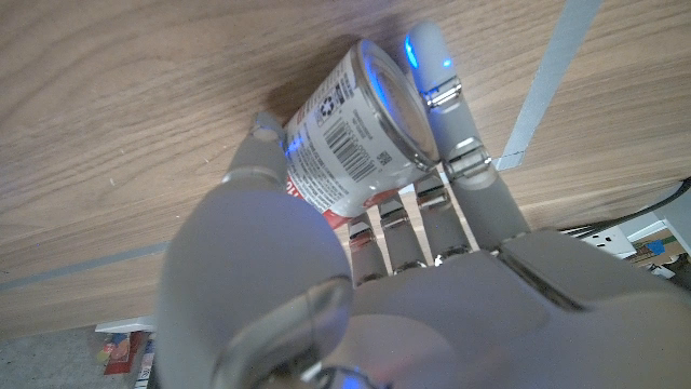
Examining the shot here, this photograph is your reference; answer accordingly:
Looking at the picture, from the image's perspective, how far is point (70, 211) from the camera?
8.52 inches

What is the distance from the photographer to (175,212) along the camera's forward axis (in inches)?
9.14

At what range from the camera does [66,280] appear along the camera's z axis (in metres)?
0.347

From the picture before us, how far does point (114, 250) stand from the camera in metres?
0.285

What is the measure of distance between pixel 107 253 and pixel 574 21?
0.462 meters

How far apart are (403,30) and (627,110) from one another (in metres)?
0.188

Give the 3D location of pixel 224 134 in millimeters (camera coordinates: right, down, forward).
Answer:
(-83, -45, 163)

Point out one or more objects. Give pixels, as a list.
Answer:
- can (351, 129)

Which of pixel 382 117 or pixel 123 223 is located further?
pixel 123 223

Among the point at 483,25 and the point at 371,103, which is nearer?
the point at 371,103

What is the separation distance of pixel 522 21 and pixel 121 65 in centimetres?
20.5

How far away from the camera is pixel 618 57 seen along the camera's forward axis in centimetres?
14.2

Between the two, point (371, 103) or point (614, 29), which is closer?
point (371, 103)

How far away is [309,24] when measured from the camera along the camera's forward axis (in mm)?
114

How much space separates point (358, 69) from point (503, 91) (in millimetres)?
117

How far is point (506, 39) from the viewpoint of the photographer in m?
0.128

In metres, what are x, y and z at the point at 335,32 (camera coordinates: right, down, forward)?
(-0.006, -0.079, 0.118)

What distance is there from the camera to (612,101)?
168 millimetres
